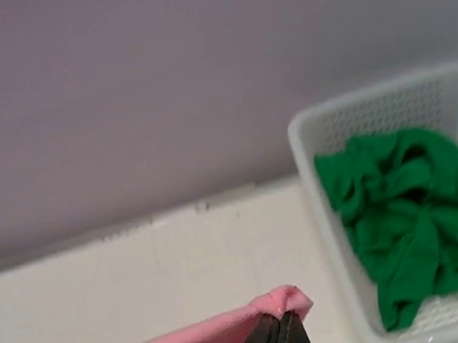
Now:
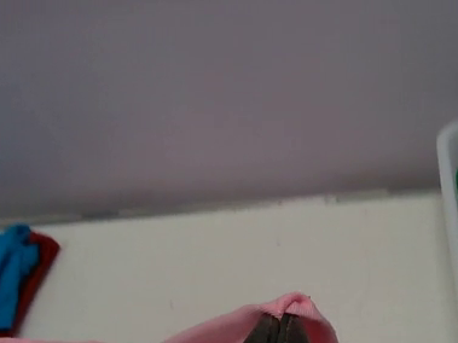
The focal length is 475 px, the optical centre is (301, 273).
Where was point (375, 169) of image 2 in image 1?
[236, 168]
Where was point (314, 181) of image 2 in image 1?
[180, 192]
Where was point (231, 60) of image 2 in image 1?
[54, 95]
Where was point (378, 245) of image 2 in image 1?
[259, 244]
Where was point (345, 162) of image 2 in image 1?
[205, 168]
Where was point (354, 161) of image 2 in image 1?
[214, 165]
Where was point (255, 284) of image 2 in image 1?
[148, 313]
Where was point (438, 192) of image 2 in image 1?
[297, 177]
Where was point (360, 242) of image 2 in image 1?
[241, 244]
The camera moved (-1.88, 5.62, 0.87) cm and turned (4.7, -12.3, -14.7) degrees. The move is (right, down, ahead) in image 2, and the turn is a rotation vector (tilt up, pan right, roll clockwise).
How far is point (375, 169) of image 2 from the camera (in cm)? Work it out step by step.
Match in image 1: (236, 168)
Lens distortion: small
Corrected for the turn = (236, 168) rotated by (-4.7, 12.3, 14.7) degrees = (361, 208)
Shift in y = 208 - 169 = 39 px
Pixels from centre = 208 - 273 = -65 px
Depth = (focal length × move down - pixels from centre × move ahead) / shift = (475 × 5.62 - (-65) × 0.87) / 39 = (2669.5 - (-56.55)) / 39 = 2726.05 / 39 = 69.9 cm
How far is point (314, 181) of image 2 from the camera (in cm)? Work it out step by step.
Match in image 1: (180, 192)
Lens distortion: small
Corrected for the turn = (180, 192) rotated by (-4.7, 12.3, 14.7) degrees = (303, 219)
Shift in y = 219 - 181 = 38 px
Pixels from centre = 219 - 273 = -54 px
Depth = (focal length × move down - pixels from centre × move ahead) / shift = (475 × 5.62 - (-54) × 0.87) / 38 = (2669.5 - (-46.98)) / 38 = 2716.48 / 38 = 71.5 cm
